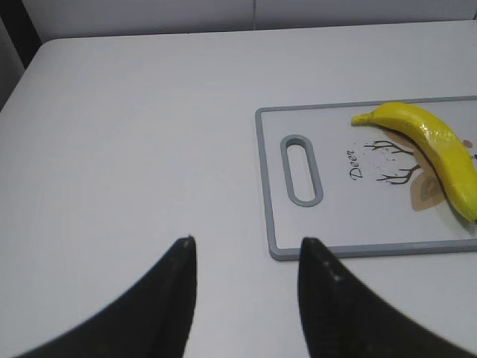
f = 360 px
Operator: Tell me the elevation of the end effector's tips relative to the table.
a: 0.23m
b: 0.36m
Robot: a
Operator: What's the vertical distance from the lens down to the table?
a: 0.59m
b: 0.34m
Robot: b
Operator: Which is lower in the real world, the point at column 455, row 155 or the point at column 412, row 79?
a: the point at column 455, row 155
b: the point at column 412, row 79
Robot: b
